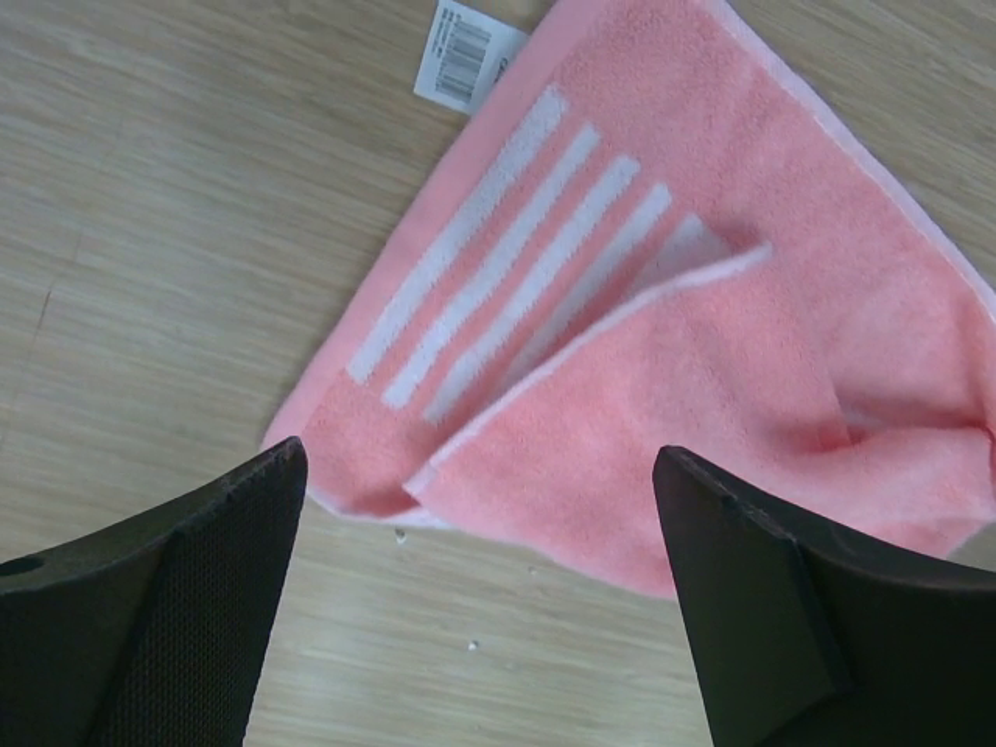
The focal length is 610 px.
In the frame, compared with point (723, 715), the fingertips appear higher.
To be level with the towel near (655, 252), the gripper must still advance 10.3 centimetres.
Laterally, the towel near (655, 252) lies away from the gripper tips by 6.4 centimetres to the right.
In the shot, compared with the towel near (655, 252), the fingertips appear lower.
